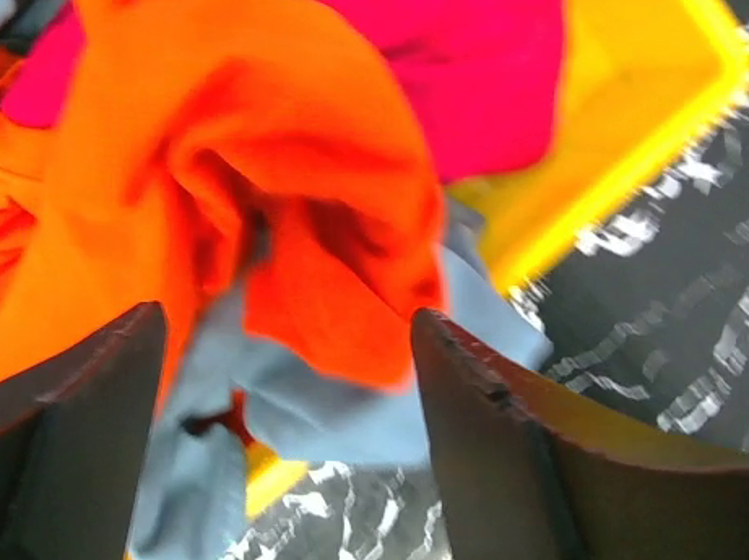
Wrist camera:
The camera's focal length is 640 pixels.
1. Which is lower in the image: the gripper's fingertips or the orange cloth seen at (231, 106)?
the gripper's fingertips
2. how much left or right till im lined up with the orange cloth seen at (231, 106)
left: 1.5 cm
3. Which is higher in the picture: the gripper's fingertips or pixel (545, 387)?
the gripper's fingertips
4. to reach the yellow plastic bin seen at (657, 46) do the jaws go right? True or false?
true
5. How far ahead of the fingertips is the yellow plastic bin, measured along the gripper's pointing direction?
17.5 cm
